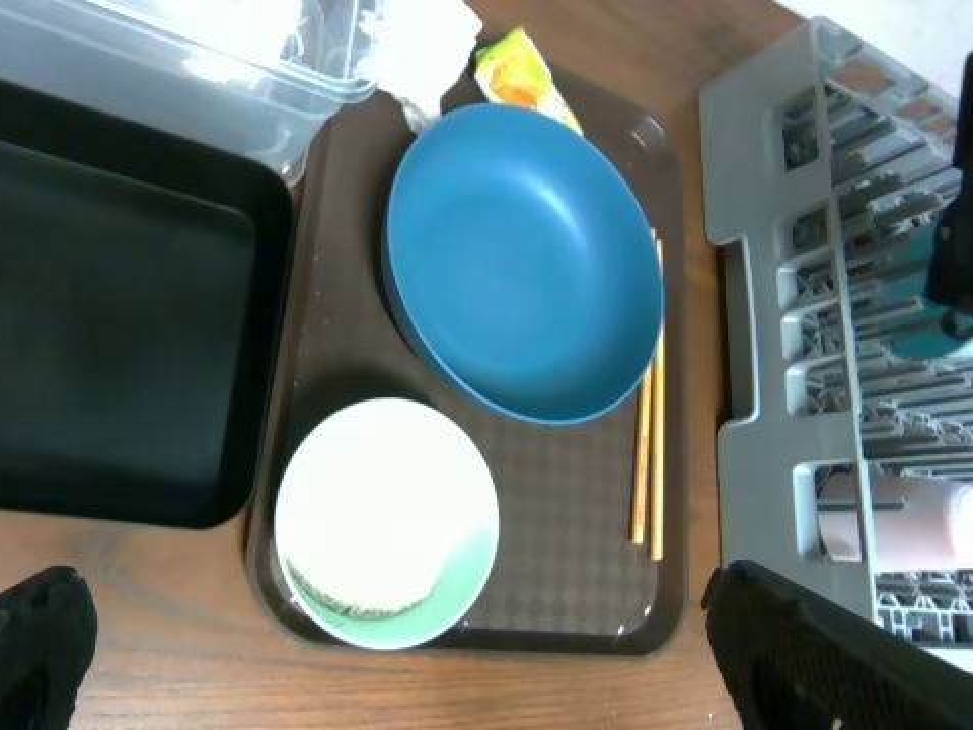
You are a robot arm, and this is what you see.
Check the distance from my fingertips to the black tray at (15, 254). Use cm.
About 29.8cm.
